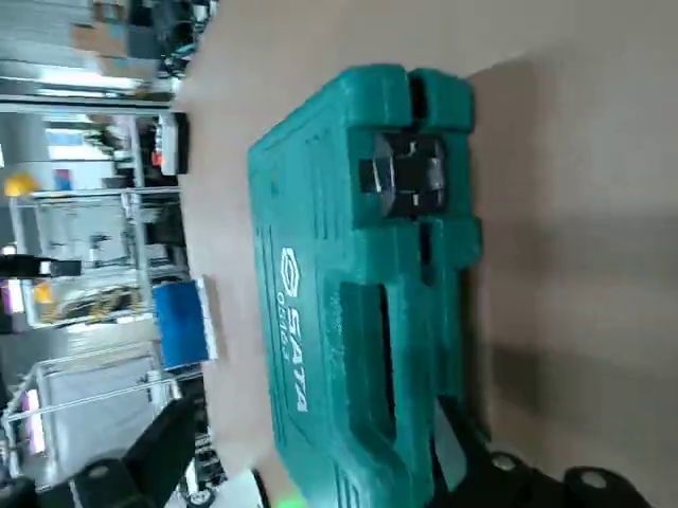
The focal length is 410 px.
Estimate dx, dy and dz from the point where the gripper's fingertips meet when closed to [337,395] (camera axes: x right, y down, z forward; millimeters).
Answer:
(7, 41, 124)

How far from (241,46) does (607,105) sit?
0.589 meters

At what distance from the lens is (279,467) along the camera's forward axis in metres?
0.730

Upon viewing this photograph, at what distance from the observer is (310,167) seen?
27.1 cm

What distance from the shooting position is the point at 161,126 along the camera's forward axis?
1.128 m

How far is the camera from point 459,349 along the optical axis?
25.0 cm

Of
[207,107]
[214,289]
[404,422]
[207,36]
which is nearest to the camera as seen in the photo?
[404,422]

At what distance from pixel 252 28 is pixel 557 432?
1.989ft

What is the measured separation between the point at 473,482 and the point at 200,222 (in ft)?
3.659

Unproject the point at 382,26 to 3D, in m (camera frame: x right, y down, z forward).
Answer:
(0.033, -0.179, 0.319)

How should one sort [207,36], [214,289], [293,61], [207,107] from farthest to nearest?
[214,289] → [207,107] → [207,36] → [293,61]

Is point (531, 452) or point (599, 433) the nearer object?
point (599, 433)

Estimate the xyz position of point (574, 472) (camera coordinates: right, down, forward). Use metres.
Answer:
(0.054, 0.050, 0.094)

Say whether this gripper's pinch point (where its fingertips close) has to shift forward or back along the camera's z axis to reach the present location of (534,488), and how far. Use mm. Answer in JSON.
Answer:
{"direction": "back", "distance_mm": 63}

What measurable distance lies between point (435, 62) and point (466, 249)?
12.9cm

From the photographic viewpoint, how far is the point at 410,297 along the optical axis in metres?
0.234

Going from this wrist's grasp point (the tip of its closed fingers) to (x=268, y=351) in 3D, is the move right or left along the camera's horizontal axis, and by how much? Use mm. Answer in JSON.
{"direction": "left", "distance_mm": 67}

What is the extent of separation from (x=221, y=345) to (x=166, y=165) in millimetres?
539

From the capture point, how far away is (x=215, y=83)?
801mm

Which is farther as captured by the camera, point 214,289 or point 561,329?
point 214,289

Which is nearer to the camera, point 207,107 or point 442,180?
point 442,180

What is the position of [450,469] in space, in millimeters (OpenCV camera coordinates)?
(32, 62, 118)

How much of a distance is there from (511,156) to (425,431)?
0.546ft

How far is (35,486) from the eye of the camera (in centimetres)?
9.7

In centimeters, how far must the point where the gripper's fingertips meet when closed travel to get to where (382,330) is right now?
12.9

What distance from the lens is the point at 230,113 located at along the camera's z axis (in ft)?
2.413

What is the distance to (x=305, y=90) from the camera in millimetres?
454
